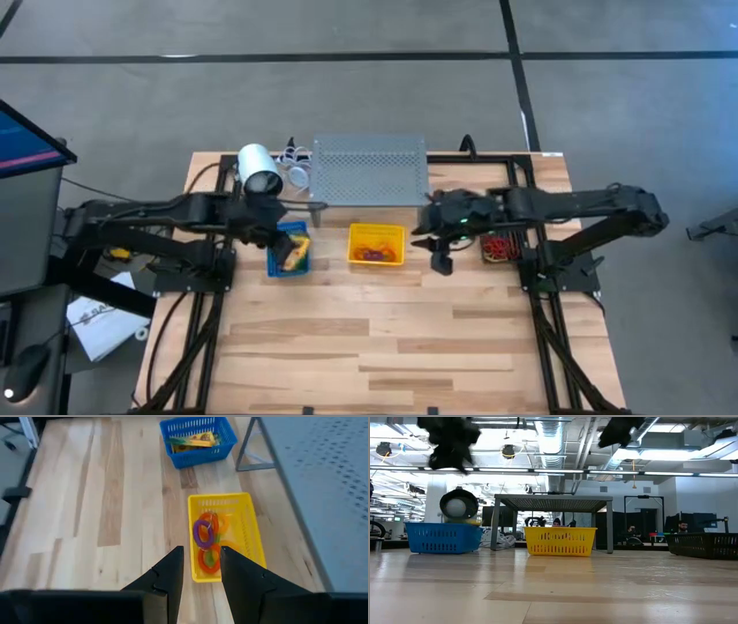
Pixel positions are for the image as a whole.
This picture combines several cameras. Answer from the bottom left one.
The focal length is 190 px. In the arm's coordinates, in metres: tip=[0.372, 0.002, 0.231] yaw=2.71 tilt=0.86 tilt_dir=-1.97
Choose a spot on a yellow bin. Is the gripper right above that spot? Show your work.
Yellow bin: at (253, 533)
Where the gripper would land: (196, 600)
Error right in the picture ≈ 0.098 m
Error up in the picture ≈ 0.100 m
Picture right, in the arm's axes = (cos(yaw), sin(yaw)) = (cos(2.71), sin(2.71)) = (-0.908, 0.418)
Picture up, in the arm's axes = (-sin(yaw), cos(yaw)) = (-0.418, -0.908)
Move = error right × picture right + error up × picture up = 0.098 × (-0.908, 0.418) + 0.100 × (-0.418, -0.908) = (-0.131, -0.050) m
Target = tip + move = (0.372, 0.002) + (-0.131, -0.050) = (0.241, -0.048) m
Distance to move = √((-0.131)² + (-0.050)²) = 0.140 m
Lined up (within 0.02 m)? 0.140 ≥ 0.02, so no
